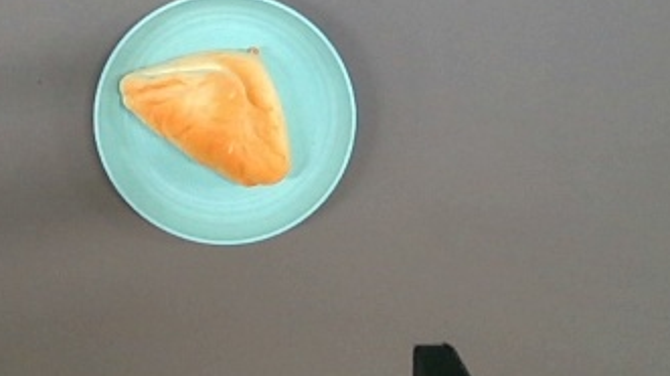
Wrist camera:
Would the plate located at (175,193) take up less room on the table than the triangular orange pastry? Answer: no
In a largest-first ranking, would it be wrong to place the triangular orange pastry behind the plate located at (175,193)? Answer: no
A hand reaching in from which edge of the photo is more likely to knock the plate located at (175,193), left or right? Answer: left
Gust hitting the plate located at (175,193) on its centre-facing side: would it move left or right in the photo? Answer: left
